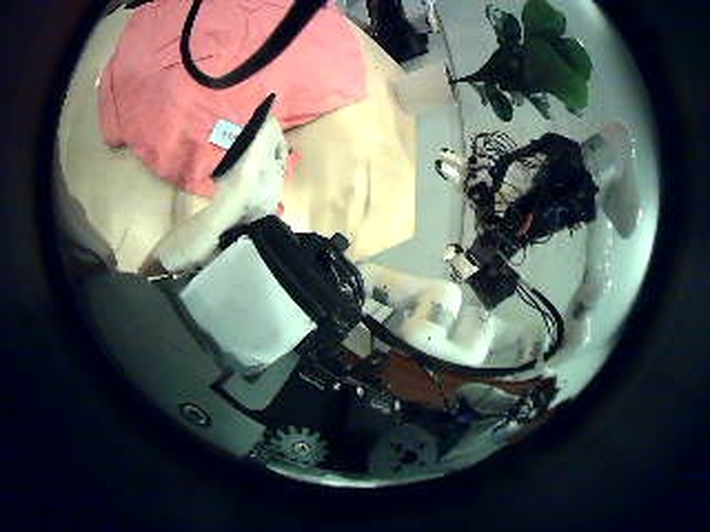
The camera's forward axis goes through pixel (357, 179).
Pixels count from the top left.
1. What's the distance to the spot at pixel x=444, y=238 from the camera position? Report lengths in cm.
102
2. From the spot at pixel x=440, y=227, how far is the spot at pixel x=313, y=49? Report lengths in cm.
116
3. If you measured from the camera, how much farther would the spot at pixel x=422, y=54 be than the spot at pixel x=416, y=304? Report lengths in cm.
84
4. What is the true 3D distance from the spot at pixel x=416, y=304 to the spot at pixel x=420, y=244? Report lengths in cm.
90
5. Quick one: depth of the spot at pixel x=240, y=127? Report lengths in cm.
23
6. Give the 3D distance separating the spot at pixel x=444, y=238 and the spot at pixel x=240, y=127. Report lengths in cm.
121
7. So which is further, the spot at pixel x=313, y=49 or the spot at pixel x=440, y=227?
spot at pixel x=440, y=227
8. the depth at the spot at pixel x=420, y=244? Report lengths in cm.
113
